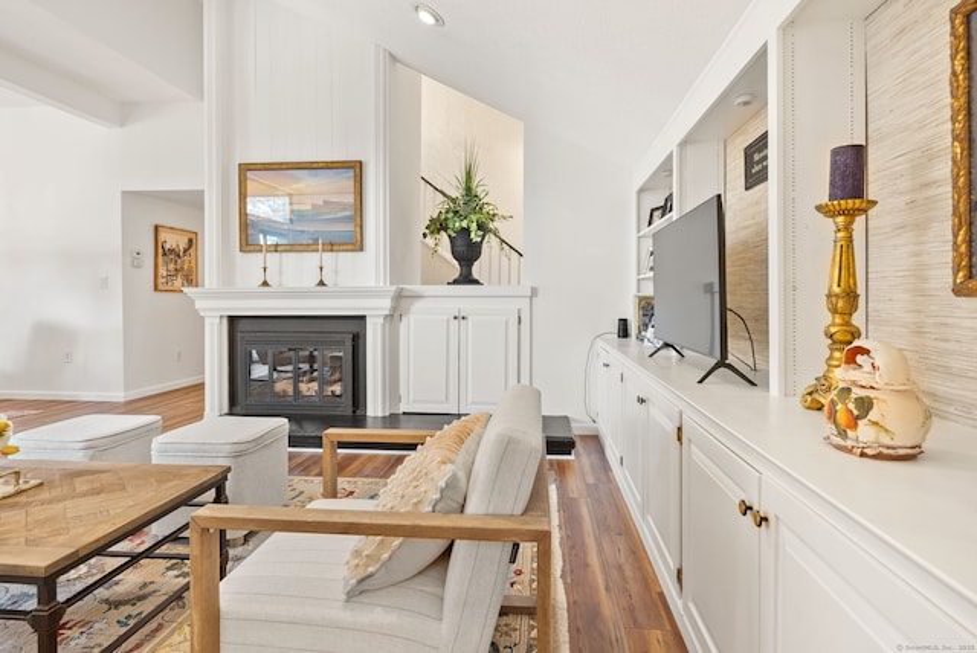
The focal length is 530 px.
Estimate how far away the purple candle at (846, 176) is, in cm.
126.4
